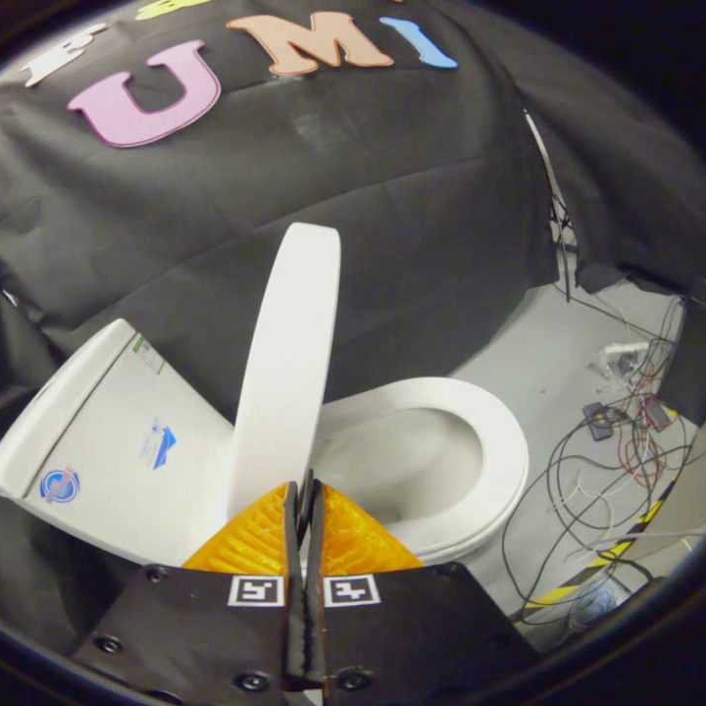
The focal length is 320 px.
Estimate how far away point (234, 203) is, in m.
0.576
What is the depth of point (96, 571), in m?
0.357
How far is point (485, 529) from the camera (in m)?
0.299
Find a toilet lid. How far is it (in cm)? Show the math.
Position in the image: (289, 351)
Edges: (247, 365), (325, 381)
Size in pixels = sqrt((325 - 247)^2 + (381 - 365)^2) = 80 px
Actual size: about 3.2 cm
Depth = focal length * actual size / size in pixels = 320 * 3.2 / 80 = 12.8 cm
